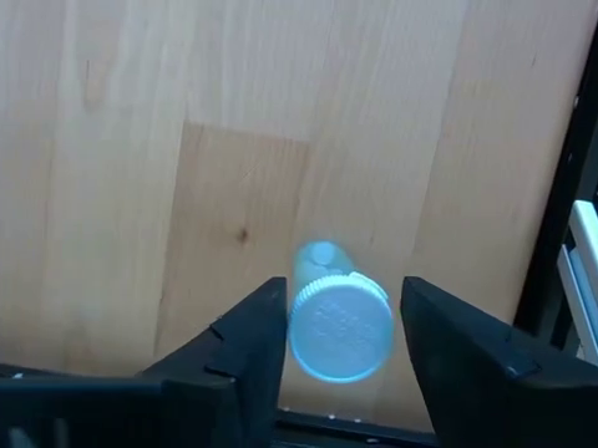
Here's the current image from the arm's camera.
How distant is the white-topped medicine bottle @ <338, 326> from the spot at <319, 350> in millimeters?
about 8 millimetres

How far away from the viewer does the white-topped medicine bottle @ <338, 326> sit in millimeters?
about 97 millimetres

How much is the distance from the spot at <542, 273> to the spot at <182, 240> in millimeters?
about 146 millimetres

Depth estimate for the spot at <99, 178>, please. Measure in millimeters.
about 155 millimetres

